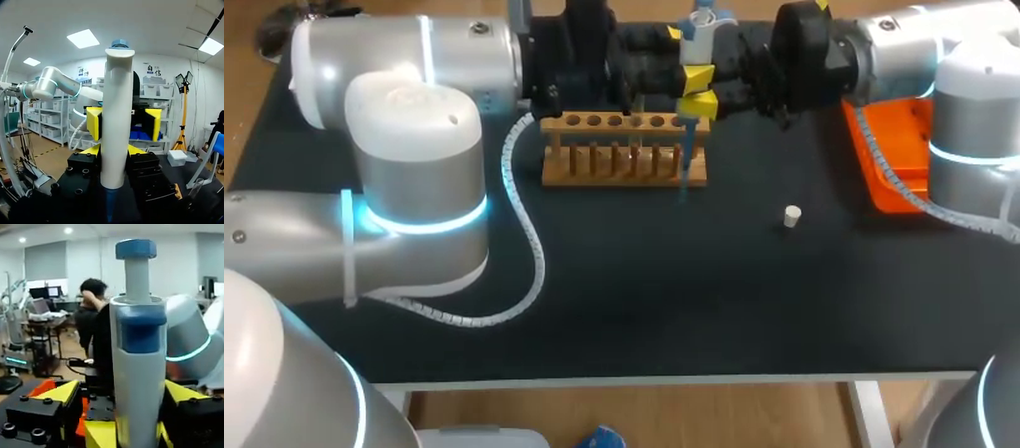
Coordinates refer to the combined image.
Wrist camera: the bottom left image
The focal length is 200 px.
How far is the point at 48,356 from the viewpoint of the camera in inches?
112.80

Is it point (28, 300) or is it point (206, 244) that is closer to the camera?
point (28, 300)

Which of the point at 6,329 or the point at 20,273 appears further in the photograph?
the point at 20,273

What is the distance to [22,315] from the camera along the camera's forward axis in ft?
9.485

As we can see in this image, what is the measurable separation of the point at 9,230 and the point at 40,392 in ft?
14.859

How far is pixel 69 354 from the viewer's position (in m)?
3.350

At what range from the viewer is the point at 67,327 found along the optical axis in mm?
5165

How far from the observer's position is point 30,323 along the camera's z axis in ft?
7.383

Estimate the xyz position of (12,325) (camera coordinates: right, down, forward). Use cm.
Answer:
(-146.8, -11.9, 267.3)

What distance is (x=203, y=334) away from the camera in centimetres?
33.7

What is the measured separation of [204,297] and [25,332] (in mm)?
4329

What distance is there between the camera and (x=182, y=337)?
13.18 inches

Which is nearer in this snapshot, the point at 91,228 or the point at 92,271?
the point at 91,228

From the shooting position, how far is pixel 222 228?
3807 millimetres

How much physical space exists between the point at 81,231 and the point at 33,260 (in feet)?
6.964

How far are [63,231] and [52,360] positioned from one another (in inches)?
125.71

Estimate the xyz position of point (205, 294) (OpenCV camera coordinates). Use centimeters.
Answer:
(244.4, -102.7, 467.1)

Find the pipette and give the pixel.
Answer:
[137,356]
